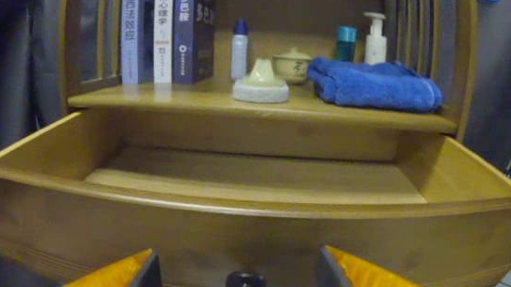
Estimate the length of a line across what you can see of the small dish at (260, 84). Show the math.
Real size ≈ 6.4 cm
Edge pixels: (235, 80), (284, 80)
Size in the image = 284 − 235 = 49 px
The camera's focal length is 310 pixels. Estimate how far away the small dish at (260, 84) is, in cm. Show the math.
Distance = focal length × real size ÷ size in the image = 310 × 6.4 ÷ 49 = 40.5 cm
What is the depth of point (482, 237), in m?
0.155
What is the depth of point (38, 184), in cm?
16.8
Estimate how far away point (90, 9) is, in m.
0.658
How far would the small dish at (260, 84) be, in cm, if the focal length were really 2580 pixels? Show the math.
Distance = focal length × real size ÷ size in the image = 2580 × 6.4 ÷ 49 = 337.0 cm
